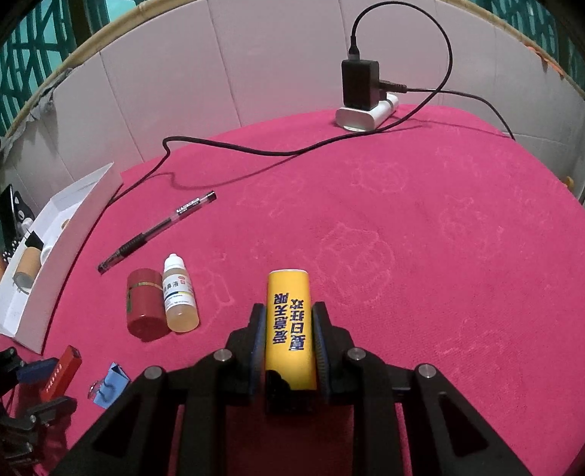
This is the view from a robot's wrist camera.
Measure the straight-line distance from pixel x=174, y=144 to pixel x=334, y=301. (Unit: millimeters)
375 mm

How far is it from pixel x=234, y=411 over to pixel x=360, y=334 in millimeters?
79 mm

I need the depth offset of pixel x=144, y=323 relative to pixel x=234, y=411, please. (Unit: millimeters)
20 mm

Pixel x=144, y=323 is how far from pixel x=407, y=275 in millimeters?
165 mm

quick q: pixel x=174, y=144 under 500 mm from the cam? Yes or no?
yes

Identify the one closer to the camera: pixel x=373, y=143 or pixel x=334, y=301.
pixel x=334, y=301

How far into the scene is pixel x=360, y=334, counting from the camera in millimeters?
115 mm

